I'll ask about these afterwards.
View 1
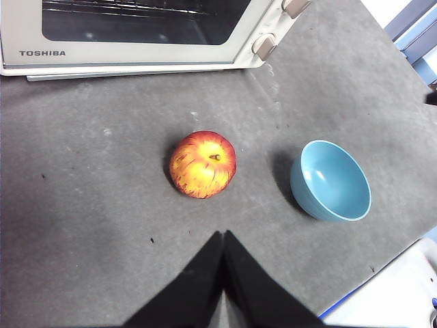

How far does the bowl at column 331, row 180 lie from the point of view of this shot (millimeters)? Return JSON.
{"answer_mm": 478}

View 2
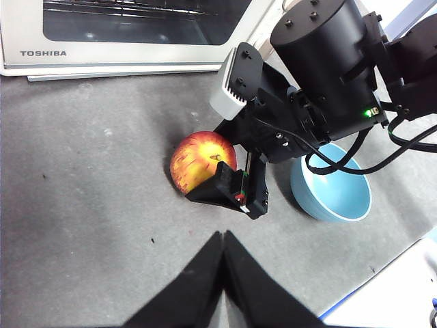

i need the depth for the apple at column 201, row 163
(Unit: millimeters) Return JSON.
{"answer_mm": 328}

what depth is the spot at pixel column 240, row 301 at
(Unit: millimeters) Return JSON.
{"answer_mm": 74}

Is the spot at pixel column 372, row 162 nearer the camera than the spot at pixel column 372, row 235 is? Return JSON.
{"answer": false}

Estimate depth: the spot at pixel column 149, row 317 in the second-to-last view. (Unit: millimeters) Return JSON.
{"answer_mm": 70}

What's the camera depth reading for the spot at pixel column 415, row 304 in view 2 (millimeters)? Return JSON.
{"answer_mm": 450}

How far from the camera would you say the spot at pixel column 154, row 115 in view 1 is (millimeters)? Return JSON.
{"answer_mm": 410}

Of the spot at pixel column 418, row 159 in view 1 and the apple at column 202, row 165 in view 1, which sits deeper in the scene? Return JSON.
{"answer": "spot at pixel column 418, row 159 in view 1"}

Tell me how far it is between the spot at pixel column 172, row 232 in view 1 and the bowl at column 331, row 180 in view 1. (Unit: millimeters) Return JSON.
{"answer_mm": 266}

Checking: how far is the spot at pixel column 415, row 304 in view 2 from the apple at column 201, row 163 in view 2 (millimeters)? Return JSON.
{"answer_mm": 384}

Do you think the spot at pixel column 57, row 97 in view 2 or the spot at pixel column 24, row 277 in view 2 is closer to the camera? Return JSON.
{"answer": "spot at pixel column 24, row 277 in view 2"}

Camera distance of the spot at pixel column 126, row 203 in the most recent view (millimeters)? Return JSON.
{"answer_mm": 334}

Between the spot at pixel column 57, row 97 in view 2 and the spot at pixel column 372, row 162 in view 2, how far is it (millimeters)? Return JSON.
{"answer_mm": 529}

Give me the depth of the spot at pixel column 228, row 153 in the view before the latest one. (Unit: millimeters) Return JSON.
{"answer_mm": 352}

